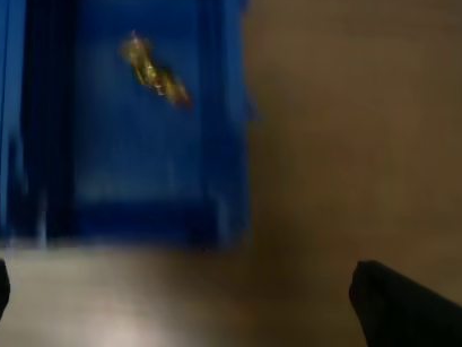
Considering only the vertical axis of the image, is the gold-wrapped candy down or up from the blue plastic tray at column 125, row 162?
Answer:
Up
From the camera's view, is the blue plastic tray at column 125, row 162 to the right of my hand?
Answer:
No
Should the gripper translate right or left in the image frame to decrease separation from the gold-wrapped candy?
Answer:
Left
